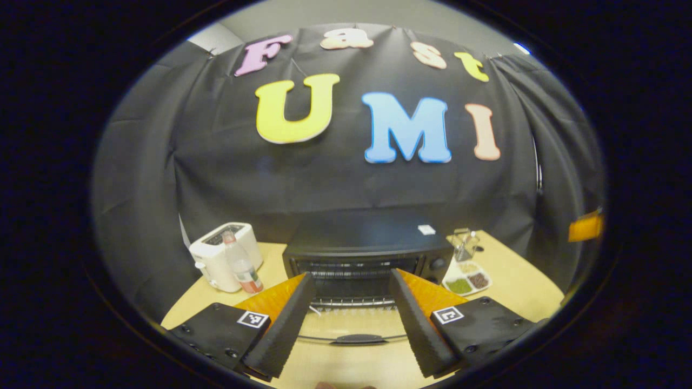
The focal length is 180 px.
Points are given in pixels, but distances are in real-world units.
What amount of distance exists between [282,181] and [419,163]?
530 mm

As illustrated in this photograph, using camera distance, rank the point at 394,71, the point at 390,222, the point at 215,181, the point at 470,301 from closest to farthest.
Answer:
1. the point at 470,301
2. the point at 390,222
3. the point at 394,71
4. the point at 215,181

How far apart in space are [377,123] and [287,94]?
38.1cm

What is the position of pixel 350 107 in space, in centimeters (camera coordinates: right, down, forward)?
(1.8, -38.0, 56.3)

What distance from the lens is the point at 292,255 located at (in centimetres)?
30.2

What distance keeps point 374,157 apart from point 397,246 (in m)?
0.410

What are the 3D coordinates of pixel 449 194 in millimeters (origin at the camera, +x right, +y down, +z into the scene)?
(438, -17, 636)

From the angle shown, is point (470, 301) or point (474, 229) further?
point (474, 229)

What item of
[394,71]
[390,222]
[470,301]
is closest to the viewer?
[470,301]

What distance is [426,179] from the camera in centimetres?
62.8

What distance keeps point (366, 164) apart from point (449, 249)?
0.439m

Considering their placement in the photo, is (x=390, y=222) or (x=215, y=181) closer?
(x=390, y=222)

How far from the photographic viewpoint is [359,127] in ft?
1.914

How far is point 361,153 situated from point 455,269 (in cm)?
55.8

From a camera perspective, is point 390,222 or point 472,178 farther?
point 472,178

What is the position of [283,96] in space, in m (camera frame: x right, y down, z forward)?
(-0.243, -0.447, 0.535)

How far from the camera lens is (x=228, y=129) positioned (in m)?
0.556

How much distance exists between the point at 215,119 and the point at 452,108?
41.51 inches

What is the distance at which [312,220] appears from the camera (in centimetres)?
47.6

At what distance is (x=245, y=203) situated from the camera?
0.637 m

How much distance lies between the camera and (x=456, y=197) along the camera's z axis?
638 mm

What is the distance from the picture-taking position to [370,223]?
1.438ft

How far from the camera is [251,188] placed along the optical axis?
24.45 inches
